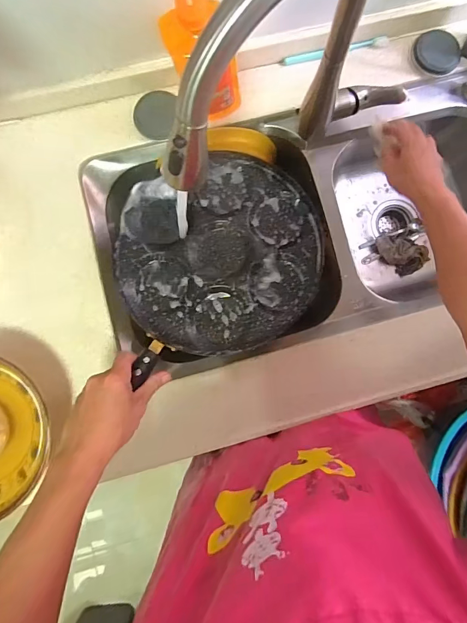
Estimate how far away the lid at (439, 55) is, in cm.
64.8
